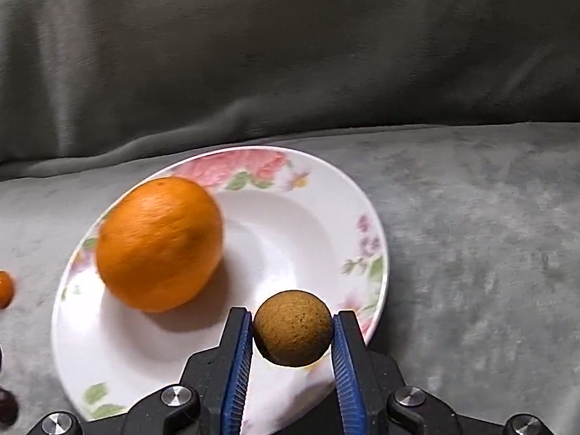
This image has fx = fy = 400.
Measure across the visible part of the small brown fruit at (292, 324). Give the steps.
Actual size ≈ 2.4 cm
Endpoints: (292, 290), (292, 366)
Size in the image = 366 - 290 = 76 px
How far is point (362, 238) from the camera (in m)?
0.181
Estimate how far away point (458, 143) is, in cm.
24.5
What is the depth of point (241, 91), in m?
0.279
